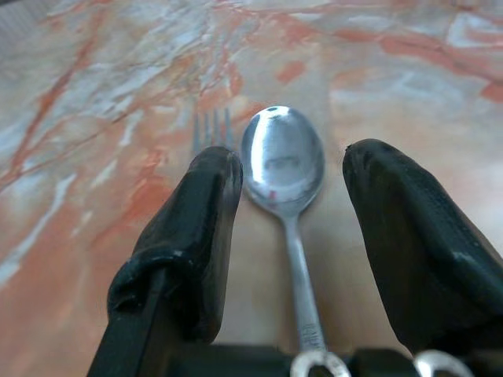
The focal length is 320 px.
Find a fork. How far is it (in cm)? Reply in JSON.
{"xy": [214, 135], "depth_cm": 18.3}
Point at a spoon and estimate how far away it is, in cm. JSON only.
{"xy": [281, 149], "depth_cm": 13.7}
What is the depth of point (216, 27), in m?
0.283
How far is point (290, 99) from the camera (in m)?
0.188
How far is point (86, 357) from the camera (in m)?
0.117
